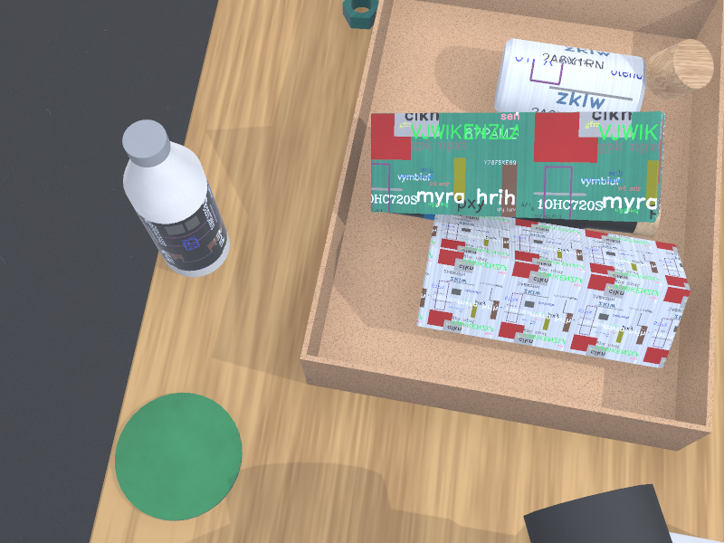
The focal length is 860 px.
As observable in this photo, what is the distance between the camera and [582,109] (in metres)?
0.745

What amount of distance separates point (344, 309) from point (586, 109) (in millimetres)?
271

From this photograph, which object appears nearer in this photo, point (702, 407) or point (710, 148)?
point (702, 407)

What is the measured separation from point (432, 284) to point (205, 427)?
0.215 metres

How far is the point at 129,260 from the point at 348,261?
2.823ft

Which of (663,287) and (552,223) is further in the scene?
(552,223)

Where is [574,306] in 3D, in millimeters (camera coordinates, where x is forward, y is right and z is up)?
(645, 159, -26)

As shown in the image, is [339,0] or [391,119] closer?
[391,119]

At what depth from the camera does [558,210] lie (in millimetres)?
599

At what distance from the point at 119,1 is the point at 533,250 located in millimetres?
1335

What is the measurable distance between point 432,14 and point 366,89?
0.506ft

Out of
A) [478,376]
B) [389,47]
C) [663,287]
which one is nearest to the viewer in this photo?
[663,287]

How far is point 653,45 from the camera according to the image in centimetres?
82.1

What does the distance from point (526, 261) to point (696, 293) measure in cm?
15.8

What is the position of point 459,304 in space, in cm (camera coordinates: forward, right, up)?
(66.0, 7.5, -2.5)

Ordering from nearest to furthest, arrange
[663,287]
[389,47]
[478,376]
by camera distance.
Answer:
[663,287]
[478,376]
[389,47]

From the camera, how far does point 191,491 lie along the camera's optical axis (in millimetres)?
671

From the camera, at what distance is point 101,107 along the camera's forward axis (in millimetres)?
1624

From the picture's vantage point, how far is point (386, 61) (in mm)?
819

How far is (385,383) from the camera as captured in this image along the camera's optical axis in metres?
0.655

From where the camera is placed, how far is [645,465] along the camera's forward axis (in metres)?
0.678

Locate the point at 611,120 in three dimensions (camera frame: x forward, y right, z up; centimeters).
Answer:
(57.7, 16.7, 10.1)

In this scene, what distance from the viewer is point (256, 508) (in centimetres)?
67.0
